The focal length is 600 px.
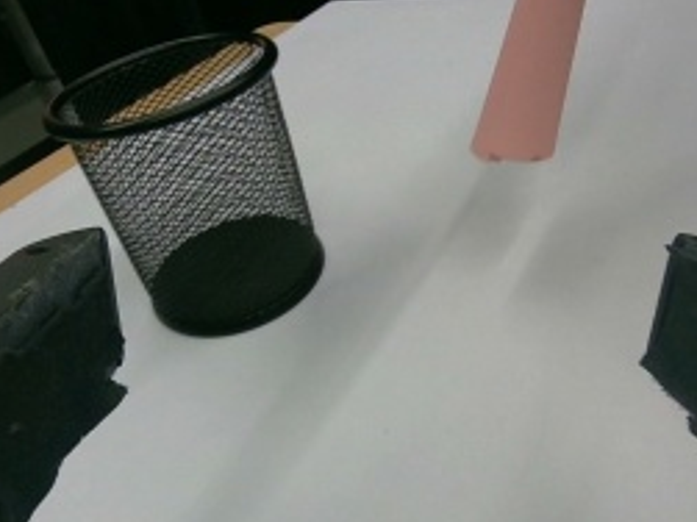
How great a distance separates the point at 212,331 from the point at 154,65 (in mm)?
118

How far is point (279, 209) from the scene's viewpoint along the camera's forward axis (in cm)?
24.3

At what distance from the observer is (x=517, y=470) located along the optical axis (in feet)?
0.586

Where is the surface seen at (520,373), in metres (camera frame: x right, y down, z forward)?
(0.060, 0.039, 0.208)

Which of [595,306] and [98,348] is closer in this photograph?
[98,348]

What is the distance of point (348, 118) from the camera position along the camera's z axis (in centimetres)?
40.8

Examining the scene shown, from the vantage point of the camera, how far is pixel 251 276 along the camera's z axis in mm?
247

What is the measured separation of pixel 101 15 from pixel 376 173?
1.992 metres

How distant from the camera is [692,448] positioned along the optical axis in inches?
6.82

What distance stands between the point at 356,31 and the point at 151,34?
1859mm

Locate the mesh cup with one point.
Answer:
[201,179]

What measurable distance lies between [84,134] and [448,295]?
0.148 meters

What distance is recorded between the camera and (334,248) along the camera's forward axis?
11.46 inches

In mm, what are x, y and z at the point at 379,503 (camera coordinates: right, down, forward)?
(9, 73, 179)

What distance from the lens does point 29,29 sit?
1.610m

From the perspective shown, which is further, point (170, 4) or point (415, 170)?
point (170, 4)

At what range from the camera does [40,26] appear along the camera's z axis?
1750mm

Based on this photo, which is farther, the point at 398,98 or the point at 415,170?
the point at 398,98
